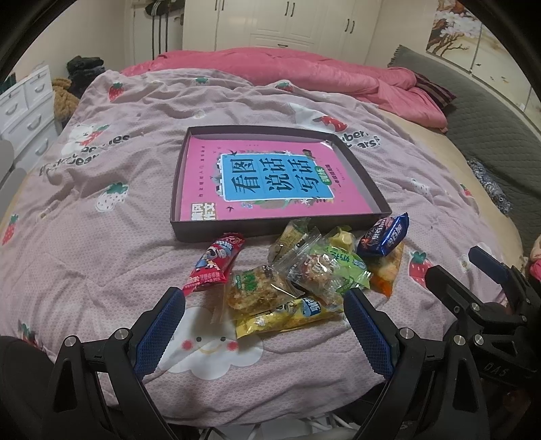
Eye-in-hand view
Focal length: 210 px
Query: Guess how far the pink book @ (274, 183) is from the lens. Use a full sentence.
Result: The depth of the pink book @ (274, 183) is 30.5 cm.
Query: Where along the depth axis is the yellow packet @ (284, 315), counting from the camera? Use a full sentence.
Result: The distance between the camera and the yellow packet @ (284, 315) comes out to 17.7 cm.
Query: What distance is the shallow dark box @ (210, 234) from the camera at? Use a full sentence.
Result: Measured from the camera, the shallow dark box @ (210, 234) is 22.6 cm away.
Query: camera to the mauve strawberry-print cover @ (101, 237) distance pls
Use a full sentence.
Result: From the look of it, the mauve strawberry-print cover @ (101, 237) is 20.0 cm from the camera.
Query: The green packet @ (342, 267) and the blue packet @ (385, 235): how much farther off is the second one? Use a full sentence.
Result: The extra depth of the blue packet @ (385, 235) over the green packet @ (342, 267) is 3.2 cm.
Query: Would pixel (433, 142) be farther from the viewpoint than pixel (255, 307)? True or false?
Result: True
Query: Depth-wise, pixel (265, 103) or pixel (218, 251): which comes first? Use a full sentence.
Result: Between pixel (265, 103) and pixel (218, 251), the one more in the foreground is pixel (218, 251).
